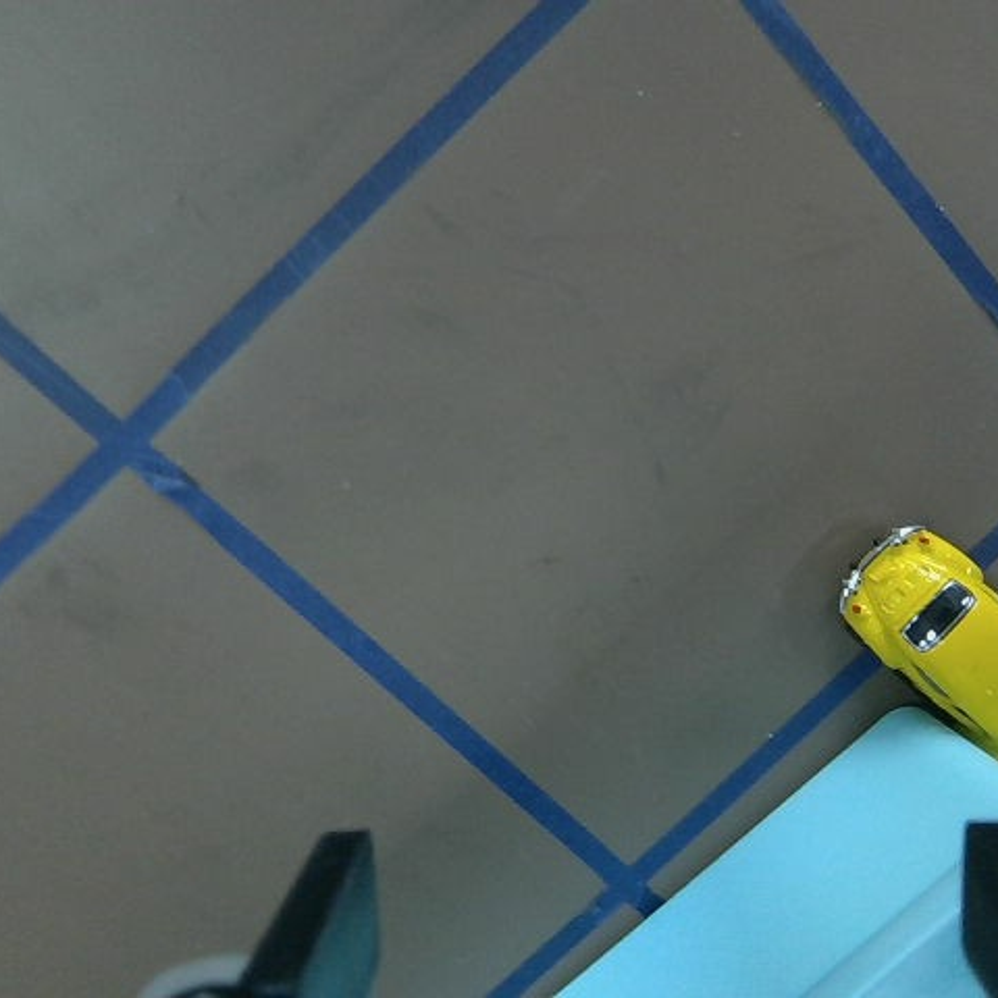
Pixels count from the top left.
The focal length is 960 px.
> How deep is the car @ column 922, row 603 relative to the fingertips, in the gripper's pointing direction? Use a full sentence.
Counting only the direction the gripper points, the car @ column 922, row 603 is ahead of the jaw tips by 165 millimeters.
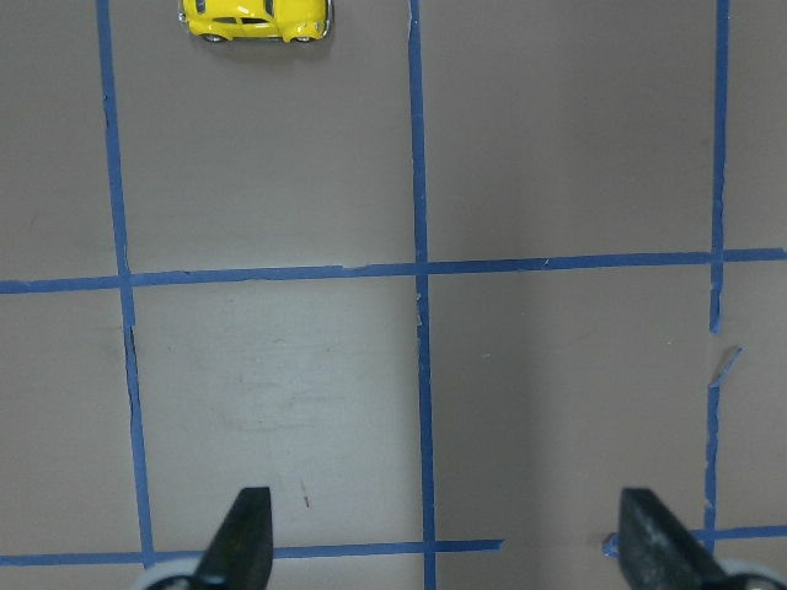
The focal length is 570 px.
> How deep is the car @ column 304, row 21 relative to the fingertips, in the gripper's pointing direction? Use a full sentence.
Counting only the direction the gripper points, the car @ column 304, row 21 is ahead of the jaw tips by 288 millimeters.
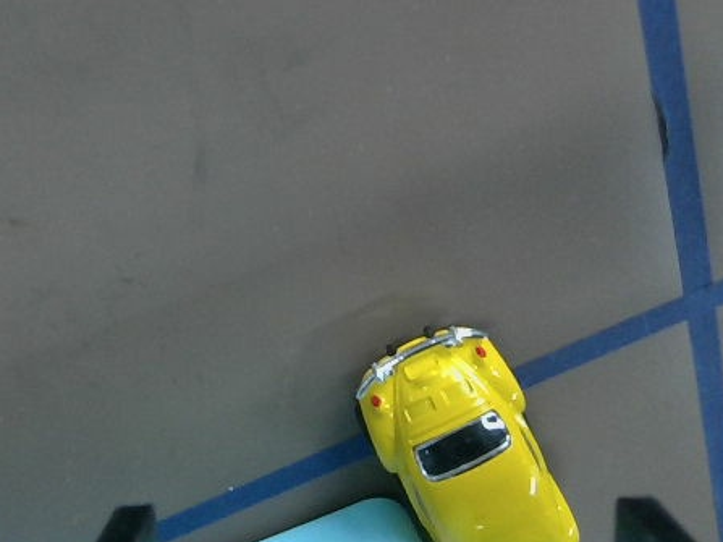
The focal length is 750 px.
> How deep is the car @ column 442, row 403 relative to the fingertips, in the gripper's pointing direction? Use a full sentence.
Counting only the direction the gripper points, the car @ column 442, row 403 is ahead of the jaw tips by 50 millimeters.
